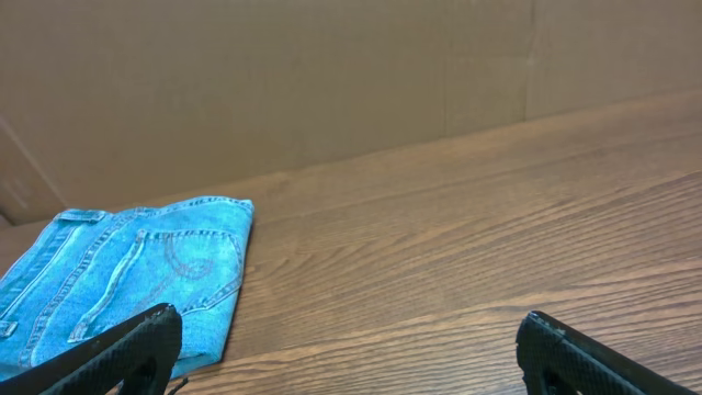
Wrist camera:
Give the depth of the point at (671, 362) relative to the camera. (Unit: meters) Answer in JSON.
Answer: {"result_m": 0.236}
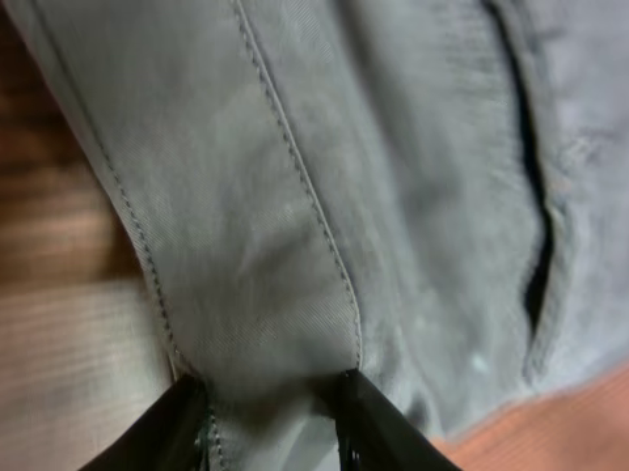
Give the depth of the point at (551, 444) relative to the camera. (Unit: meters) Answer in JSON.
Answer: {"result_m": 0.281}
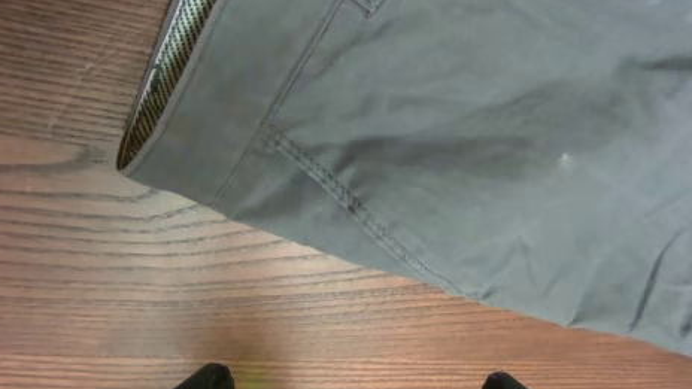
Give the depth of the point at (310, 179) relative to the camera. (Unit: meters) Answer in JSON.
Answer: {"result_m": 0.217}
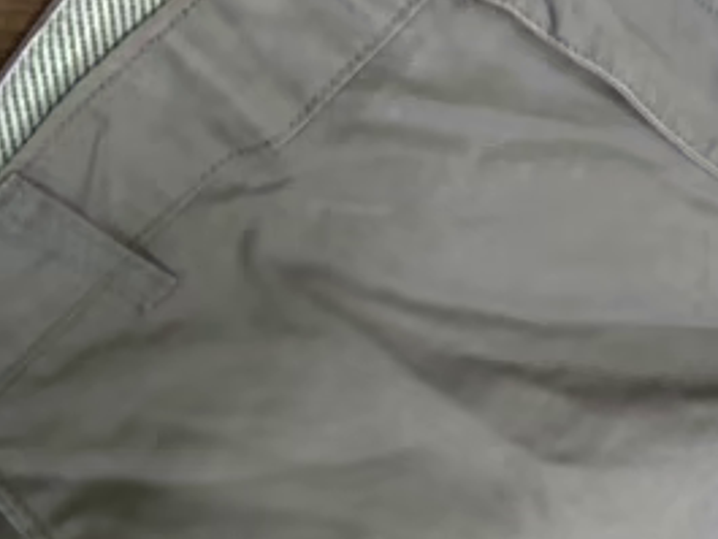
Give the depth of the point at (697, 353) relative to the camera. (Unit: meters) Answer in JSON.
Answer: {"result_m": 0.278}
